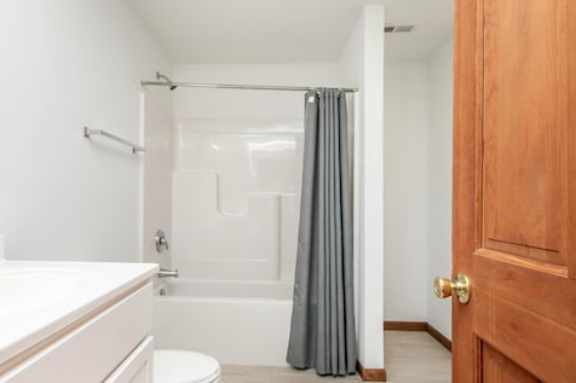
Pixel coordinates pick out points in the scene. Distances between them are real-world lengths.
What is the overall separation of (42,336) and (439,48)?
324cm

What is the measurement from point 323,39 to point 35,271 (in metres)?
2.48

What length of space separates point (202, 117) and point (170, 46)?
66cm

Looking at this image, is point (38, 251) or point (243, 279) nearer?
point (38, 251)

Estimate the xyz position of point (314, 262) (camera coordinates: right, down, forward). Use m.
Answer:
(0.16, 0.47, 2.47)

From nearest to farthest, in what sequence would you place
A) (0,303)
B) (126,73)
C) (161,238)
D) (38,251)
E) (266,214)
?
(0,303)
(38,251)
(126,73)
(161,238)
(266,214)

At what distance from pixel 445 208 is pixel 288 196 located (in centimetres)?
125

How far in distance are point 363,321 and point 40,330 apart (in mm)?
2067

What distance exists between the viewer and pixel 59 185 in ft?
4.93

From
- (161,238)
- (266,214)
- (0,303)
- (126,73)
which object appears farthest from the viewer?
(266,214)

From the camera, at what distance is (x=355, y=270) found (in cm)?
250

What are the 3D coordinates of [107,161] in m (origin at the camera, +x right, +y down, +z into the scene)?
(-0.97, -0.16, 1.94)

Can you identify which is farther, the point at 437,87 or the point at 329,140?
the point at 437,87

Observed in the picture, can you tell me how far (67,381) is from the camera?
2.08 ft

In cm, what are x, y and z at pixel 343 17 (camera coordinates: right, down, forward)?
(35, -115, 253)

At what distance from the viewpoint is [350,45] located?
2811 millimetres

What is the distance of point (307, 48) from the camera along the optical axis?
3004 millimetres

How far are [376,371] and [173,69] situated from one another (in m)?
2.84

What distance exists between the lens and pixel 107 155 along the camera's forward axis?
76.5 inches

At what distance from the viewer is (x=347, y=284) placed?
241cm

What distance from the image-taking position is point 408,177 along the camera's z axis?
10.8 ft

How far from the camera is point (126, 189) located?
2.23 metres

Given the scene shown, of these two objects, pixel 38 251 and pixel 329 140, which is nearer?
pixel 38 251
